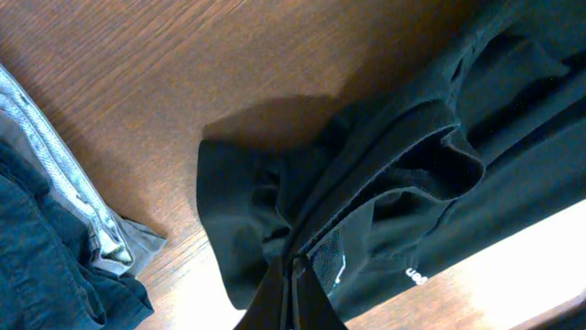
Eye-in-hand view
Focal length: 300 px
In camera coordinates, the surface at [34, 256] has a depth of 23.1 centimeters.
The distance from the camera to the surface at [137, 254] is 28.2 centimeters.
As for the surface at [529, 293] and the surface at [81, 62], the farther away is the surface at [529, 293].
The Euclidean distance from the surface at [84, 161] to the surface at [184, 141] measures 9.7 centimeters.
